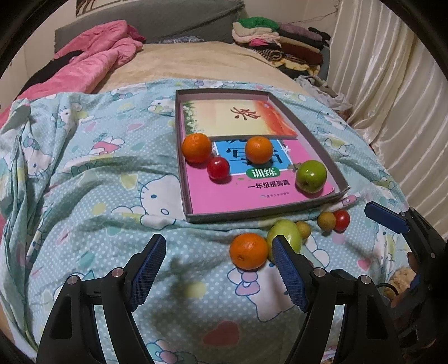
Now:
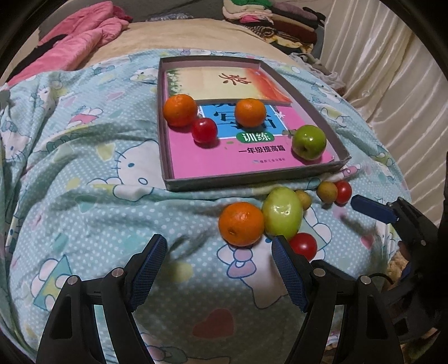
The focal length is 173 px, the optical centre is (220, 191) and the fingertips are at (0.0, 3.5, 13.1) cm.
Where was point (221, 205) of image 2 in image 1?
[232, 235]
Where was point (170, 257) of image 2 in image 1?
[186, 275]
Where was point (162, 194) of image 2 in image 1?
[182, 224]
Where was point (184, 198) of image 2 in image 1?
[201, 228]
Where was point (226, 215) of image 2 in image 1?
[236, 244]
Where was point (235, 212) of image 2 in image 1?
[244, 242]
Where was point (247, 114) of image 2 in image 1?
[256, 153]
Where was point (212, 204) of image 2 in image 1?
[224, 234]
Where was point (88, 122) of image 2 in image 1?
[111, 151]
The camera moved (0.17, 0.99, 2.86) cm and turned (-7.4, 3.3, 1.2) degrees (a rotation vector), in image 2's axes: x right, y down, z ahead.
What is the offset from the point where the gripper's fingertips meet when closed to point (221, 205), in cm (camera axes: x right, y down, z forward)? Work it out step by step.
Match in image 1: (232, 235)
Lens distortion: small
Corrected for the turn = (232, 235) rotated by (7.4, -3.3, -1.2) degrees = (223, 212)
Shift in y = 212 - 205 = 7 px, too small to triangulate
Estimated depth ≈ 14.4 cm
Right of the camera = (x - centre x) * depth / focal length = (221 - 220) * 14.4 / 173 = 0.1 cm
Down from the camera = (y - centre y) * depth / focal length = (205 - 191) * 14.4 / 173 = 1.2 cm
From the fingertips = (right, down, depth) - fingertips = (0.1, 1.2, 14.4) - (0.0, 3.5, 13.1) = (0.1, -2.3, 1.3) cm
Between the fingers? no
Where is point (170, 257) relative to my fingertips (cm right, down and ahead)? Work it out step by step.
Match in image 1: (186, 275)
Lens distortion: too large to triangulate
Estimated depth ≈ 12.2 cm
Right of the camera ≈ -3.9 cm
Down from the camera ≈ 5.0 cm
From the fingertips = (right, down, depth) - fingertips = (-3.9, 5.0, 12.2) - (0.0, 3.5, 13.1) = (-3.9, 1.5, -0.9) cm
Between the fingers? maybe
